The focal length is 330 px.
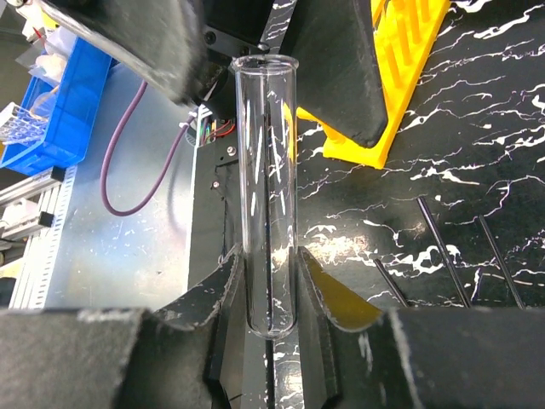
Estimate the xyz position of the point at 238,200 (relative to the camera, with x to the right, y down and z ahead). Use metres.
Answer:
(-0.052, -0.010, 0.462)

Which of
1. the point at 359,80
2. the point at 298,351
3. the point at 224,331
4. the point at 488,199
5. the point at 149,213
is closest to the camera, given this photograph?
the point at 224,331

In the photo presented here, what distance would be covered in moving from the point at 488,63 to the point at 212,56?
1.113 ft

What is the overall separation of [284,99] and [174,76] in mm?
42

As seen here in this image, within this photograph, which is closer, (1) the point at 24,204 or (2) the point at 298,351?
(2) the point at 298,351

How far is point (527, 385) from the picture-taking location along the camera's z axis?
0.029 m

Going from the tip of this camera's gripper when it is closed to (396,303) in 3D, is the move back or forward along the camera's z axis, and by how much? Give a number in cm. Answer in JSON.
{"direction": "forward", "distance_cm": 17.5}

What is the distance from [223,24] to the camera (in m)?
0.167

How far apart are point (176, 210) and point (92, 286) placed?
0.202 meters

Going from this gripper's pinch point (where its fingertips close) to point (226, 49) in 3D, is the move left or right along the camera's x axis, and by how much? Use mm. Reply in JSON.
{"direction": "left", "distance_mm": 23}

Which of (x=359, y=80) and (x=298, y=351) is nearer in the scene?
(x=359, y=80)

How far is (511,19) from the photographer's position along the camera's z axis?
0.368 m

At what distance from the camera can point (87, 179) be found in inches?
26.78

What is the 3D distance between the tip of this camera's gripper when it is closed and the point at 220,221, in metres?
0.324

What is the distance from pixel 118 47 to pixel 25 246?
796 mm

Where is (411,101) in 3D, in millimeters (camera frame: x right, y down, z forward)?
(160, -125, 391)

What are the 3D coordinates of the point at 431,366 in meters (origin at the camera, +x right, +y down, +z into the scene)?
(0.014, 0.015, 0.031)

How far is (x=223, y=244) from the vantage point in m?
0.448

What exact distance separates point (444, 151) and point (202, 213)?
32.3 cm

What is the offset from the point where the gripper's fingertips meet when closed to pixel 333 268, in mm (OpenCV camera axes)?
(65, 47, 218)

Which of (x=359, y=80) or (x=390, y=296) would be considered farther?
(x=390, y=296)

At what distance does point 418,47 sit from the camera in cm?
39.7

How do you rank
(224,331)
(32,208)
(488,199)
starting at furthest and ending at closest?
(32,208)
(488,199)
(224,331)

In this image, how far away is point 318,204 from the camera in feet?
1.327

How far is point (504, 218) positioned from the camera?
0.305 metres

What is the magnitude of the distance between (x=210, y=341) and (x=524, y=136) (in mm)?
376

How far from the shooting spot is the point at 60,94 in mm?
679
